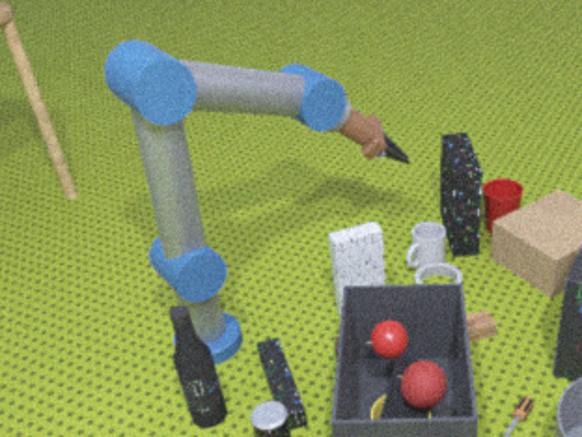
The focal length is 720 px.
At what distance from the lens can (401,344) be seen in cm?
110.9

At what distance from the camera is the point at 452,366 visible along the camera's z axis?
1.237 meters

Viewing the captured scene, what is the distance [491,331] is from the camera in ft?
4.213

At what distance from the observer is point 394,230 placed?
63.95 inches

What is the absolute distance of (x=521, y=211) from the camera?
4.785 feet

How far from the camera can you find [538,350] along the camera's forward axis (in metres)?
1.246

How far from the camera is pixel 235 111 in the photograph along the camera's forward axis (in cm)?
121.1
